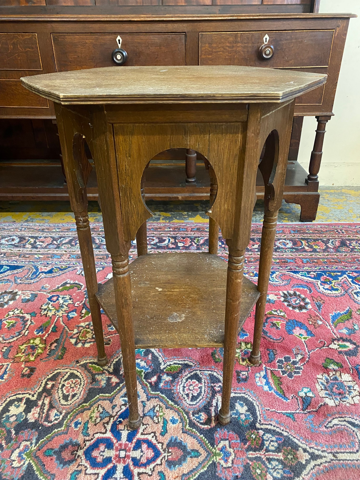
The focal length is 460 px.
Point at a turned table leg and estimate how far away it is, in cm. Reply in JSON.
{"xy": [231, 327], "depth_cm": 103.8}
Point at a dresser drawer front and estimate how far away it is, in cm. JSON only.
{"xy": [281, 42], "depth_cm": 171.3}
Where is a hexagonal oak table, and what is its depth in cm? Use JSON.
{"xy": [119, 166], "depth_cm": 87.7}
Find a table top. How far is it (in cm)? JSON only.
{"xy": [172, 84], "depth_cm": 86.5}
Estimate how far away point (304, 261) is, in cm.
179.4
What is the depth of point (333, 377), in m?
1.244
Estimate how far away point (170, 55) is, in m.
1.744
